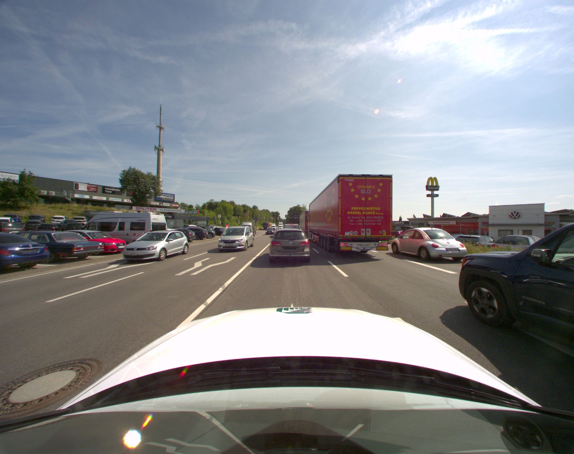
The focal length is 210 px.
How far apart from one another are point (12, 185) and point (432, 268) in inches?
2950

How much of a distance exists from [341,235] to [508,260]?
23.6 ft

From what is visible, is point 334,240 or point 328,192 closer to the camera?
point 334,240

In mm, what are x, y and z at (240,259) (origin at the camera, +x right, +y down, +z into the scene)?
(-2354, 1563, 9994)

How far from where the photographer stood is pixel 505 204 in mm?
25729

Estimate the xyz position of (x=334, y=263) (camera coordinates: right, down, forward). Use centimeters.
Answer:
(175, 153, 874)

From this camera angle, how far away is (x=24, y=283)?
6.30 meters

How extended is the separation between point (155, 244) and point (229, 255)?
357 centimetres

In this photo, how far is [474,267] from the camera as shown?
3.50 meters

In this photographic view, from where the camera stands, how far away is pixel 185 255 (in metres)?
12.0

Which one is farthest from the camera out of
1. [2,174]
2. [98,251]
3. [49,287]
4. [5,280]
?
[2,174]

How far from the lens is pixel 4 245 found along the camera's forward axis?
7568 millimetres

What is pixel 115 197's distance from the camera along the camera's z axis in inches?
2710

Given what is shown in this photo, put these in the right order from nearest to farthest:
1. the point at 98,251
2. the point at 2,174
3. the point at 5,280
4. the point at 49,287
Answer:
the point at 49,287 < the point at 5,280 < the point at 98,251 < the point at 2,174

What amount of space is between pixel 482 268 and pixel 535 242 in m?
0.73

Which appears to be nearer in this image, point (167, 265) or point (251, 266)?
point (251, 266)

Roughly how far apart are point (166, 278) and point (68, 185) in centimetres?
8015

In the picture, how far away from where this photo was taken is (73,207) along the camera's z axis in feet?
179

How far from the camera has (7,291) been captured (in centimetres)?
552

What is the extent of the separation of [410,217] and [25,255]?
4068cm

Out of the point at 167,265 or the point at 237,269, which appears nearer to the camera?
the point at 237,269

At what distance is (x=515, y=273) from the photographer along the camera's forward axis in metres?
2.86

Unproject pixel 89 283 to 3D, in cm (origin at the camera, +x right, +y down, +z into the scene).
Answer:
(-581, 164, 618)
